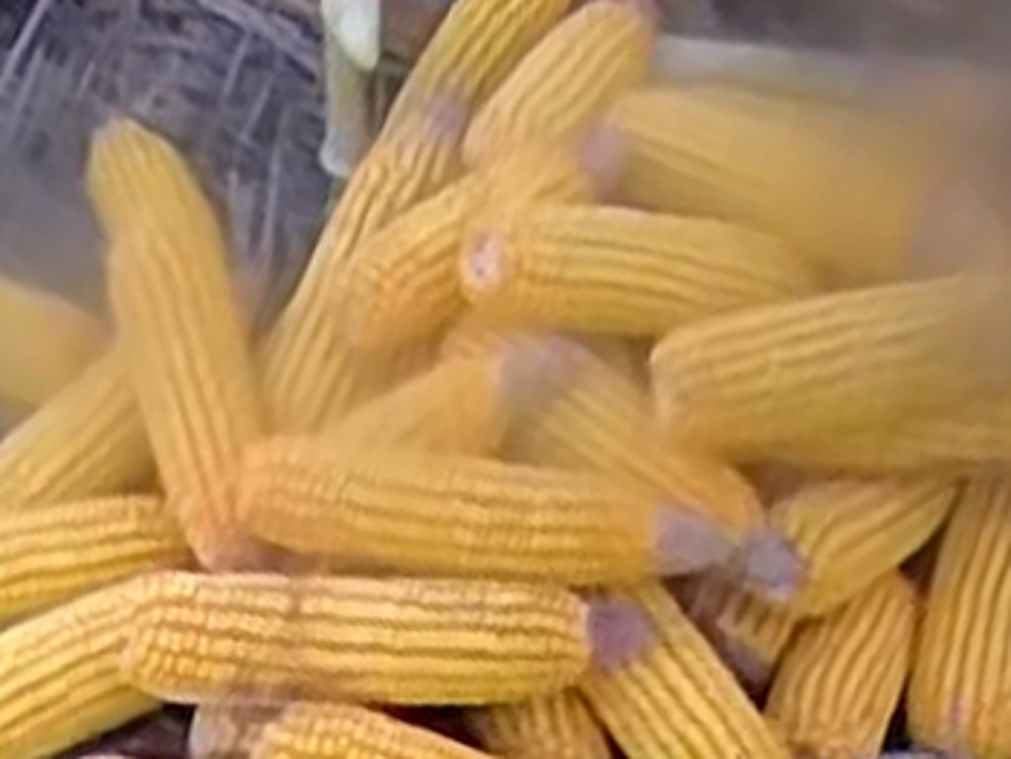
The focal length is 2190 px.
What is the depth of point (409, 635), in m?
0.92
